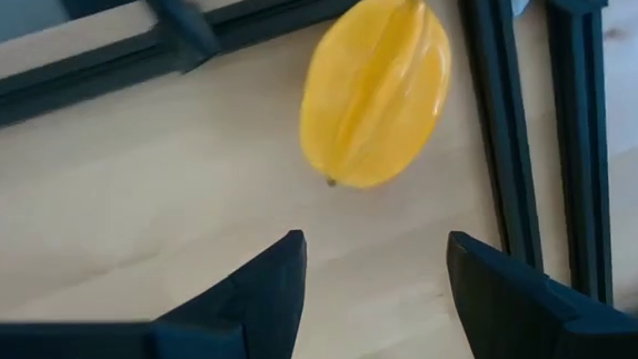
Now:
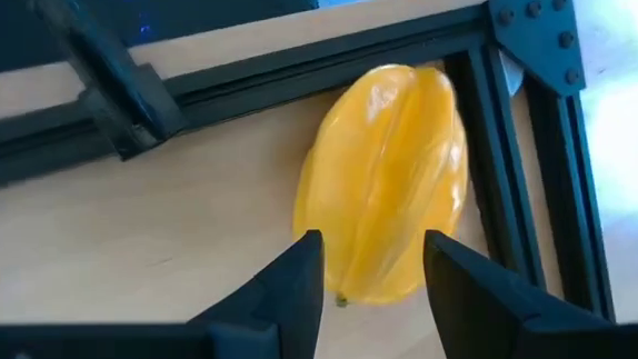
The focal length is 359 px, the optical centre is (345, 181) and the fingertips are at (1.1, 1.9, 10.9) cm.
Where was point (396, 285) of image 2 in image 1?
[378, 167]
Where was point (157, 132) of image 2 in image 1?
[200, 54]
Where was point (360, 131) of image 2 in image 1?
[347, 51]
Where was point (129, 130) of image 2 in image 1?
[181, 53]
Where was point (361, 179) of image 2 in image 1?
[345, 91]
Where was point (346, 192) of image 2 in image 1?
[332, 98]
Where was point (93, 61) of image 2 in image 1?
[156, 4]
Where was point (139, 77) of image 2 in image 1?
[186, 12]
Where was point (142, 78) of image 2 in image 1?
[189, 13]
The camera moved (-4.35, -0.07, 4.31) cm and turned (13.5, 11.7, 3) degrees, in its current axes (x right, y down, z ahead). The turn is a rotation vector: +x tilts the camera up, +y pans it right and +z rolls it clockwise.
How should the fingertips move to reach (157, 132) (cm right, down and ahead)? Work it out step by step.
In image 1: (200, 54)
Lens distortion: small
Without the rotation = (200, 54) rotated by (-13.5, -11.7, -3) degrees = (112, 145)
Parallax in x = 112 - 157 = -45 px
Pixels from centre = 112 - 345 = -233 px
Depth = (focal length * move right - pixels from centre * move ahead) / parallax = (359 * (-4.35) - (-233) * 4.31) / (-45) = (-1561.65 - (-1004.23)) / (-45) = -557.42 / (-45) = 12.4 cm
Right of the camera = (x - centre x) * depth / focal length = (157 - 345) * 12.4 / 359 = -6.5 cm
Down from the camera = (y - centre y) * depth / focal length = (132 - 181) * 12.4 / 359 = -1.7 cm
Offset = (right, down, depth) - fingertips = (-6.5, -1.7, 12.4) - (1.1, 1.9, 10.9) = (-7.6, -3.6, 1.5) cm
Between the fingers? no
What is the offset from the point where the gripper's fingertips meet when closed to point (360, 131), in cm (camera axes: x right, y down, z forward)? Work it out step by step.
In image 1: (347, 51)
Lens distortion: small
Without the rotation = (347, 51) rotated by (-13.5, -11.7, -3) degrees = (270, 141)
Parallax in x = 270 - 360 = -90 px
Pixels from centre = 270 - 345 = -75 px
Depth = (focal length * move right - pixels from centre * move ahead) / parallax = (359 * (-4.35) - (-75) * 4.31) / (-90) = (-1561.65 - (-323.25)) / (-90) = -1238.4 / (-90) = 13.8 cm
Right of the camera = (x - centre x) * depth / focal length = (360 - 345) * 13.8 / 359 = 0.6 cm
Down from the camera = (y - centre y) * depth / focal length = (131 - 181) * 13.8 / 359 = -1.9 cm
Offset = (right, down, depth) - fingertips = (0.6, -1.9, 13.8) - (1.1, 1.9, 10.9) = (-0.5, -3.8, 2.9) cm
Between the fingers? no
